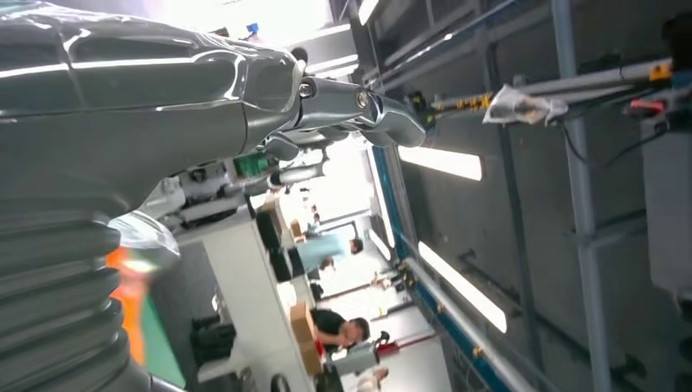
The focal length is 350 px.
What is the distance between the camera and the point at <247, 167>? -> 251.7 cm
